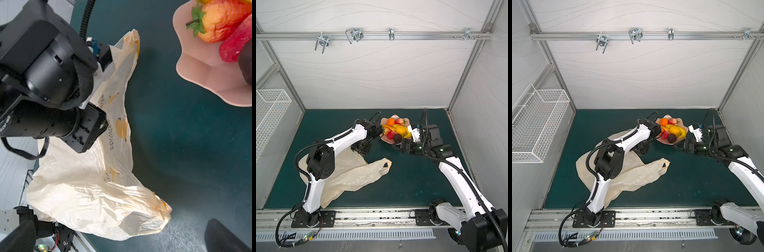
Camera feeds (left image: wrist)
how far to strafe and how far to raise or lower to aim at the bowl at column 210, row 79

Right: 13.7 cm / up: 3.6 cm

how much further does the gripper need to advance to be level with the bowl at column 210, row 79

Around 19.2 cm

